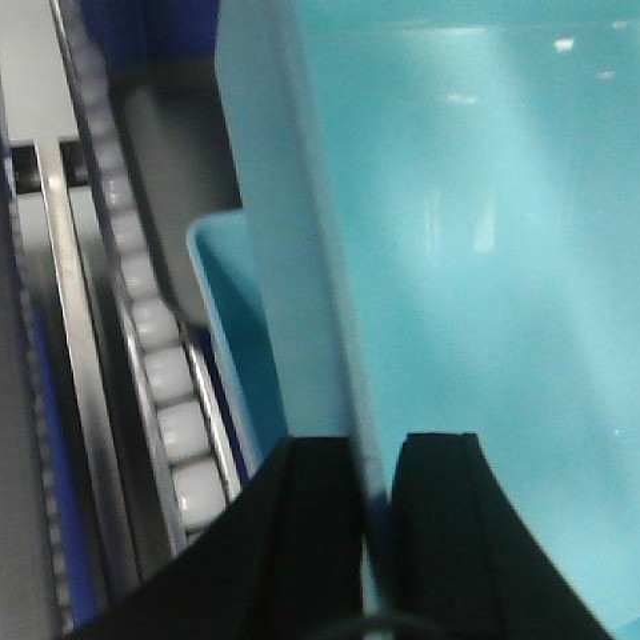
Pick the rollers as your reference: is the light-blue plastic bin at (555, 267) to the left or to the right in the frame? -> right
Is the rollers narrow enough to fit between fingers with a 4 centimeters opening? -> yes
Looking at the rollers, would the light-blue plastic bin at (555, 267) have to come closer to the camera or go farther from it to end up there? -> farther
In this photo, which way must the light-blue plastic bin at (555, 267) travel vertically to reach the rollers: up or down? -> down
